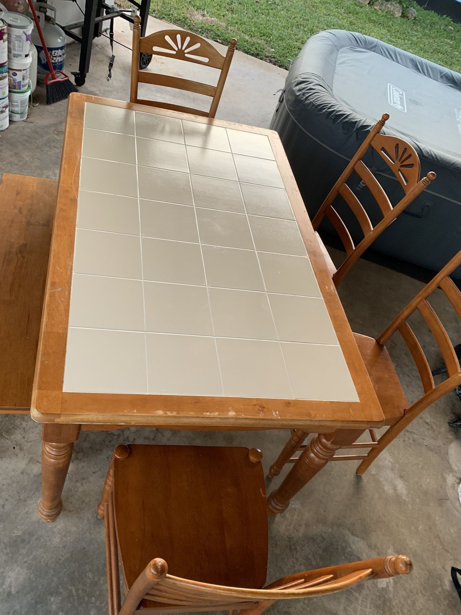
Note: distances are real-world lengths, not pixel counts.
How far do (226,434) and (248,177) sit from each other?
1039 mm

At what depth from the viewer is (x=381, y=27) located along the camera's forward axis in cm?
678

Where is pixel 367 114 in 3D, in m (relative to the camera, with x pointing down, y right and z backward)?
(-1.26, 0.89, -3.14)

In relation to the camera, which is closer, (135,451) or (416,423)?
(135,451)

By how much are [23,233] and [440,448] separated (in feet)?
6.54

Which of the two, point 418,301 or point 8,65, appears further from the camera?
point 8,65

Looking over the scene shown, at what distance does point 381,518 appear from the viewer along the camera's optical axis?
1.87 m

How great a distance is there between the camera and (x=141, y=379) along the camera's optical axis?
105cm

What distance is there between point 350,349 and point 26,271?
1.08 metres

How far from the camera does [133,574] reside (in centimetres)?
111

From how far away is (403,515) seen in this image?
191cm

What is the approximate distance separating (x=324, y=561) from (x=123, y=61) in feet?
13.0

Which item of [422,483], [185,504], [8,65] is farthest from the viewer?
[8,65]

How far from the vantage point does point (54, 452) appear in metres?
1.20

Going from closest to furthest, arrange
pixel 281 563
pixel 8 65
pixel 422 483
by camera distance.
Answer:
pixel 281 563
pixel 422 483
pixel 8 65

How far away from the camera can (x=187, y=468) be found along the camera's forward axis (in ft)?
4.29

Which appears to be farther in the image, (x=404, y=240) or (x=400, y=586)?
(x=404, y=240)

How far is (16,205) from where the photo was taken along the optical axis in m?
1.86

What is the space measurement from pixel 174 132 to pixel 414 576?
190cm

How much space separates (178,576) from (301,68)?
117 inches

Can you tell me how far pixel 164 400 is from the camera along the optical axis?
1033 millimetres

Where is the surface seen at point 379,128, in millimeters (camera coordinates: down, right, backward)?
(-760, 630, -2043)

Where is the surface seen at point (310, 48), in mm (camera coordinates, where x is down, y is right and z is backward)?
(-1881, 581, -3492)
